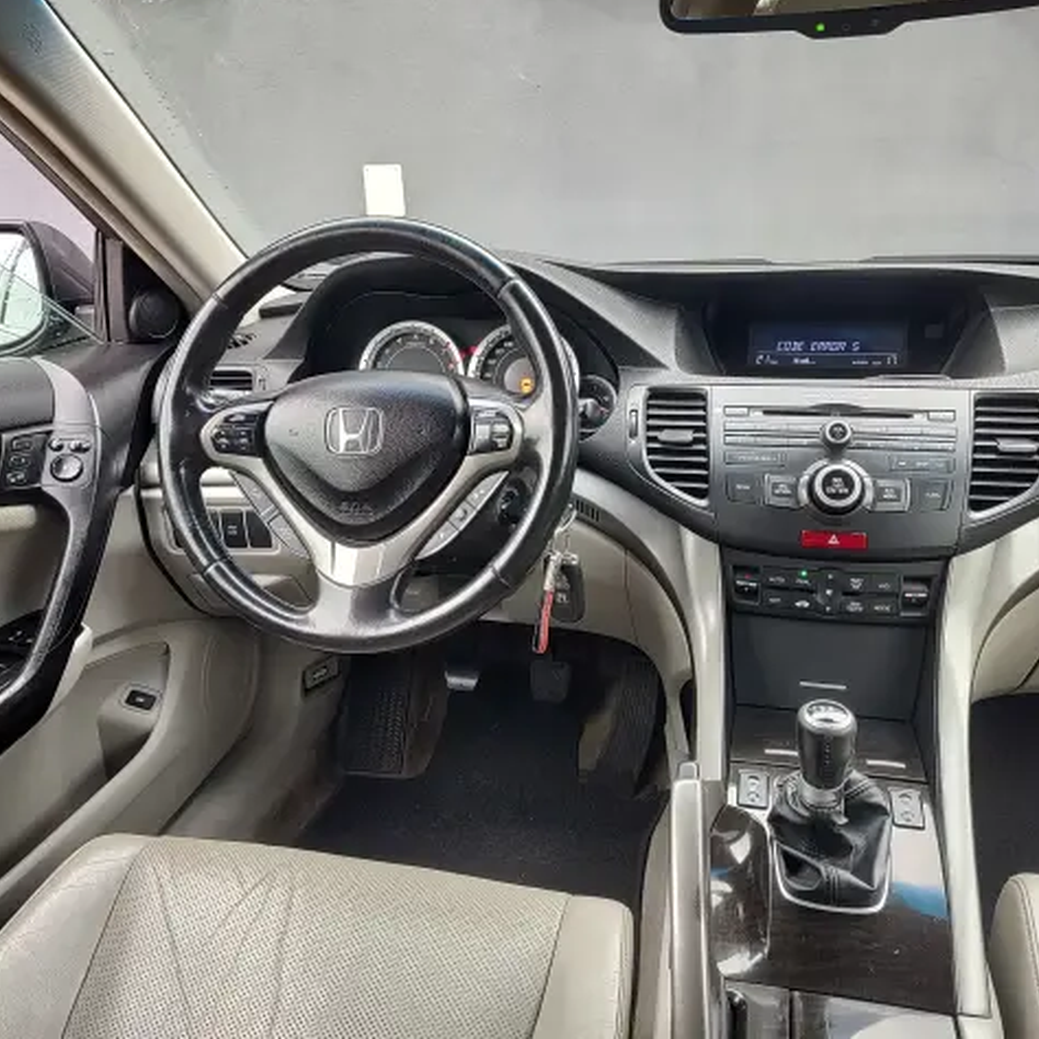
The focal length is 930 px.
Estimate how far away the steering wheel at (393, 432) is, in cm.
82.3
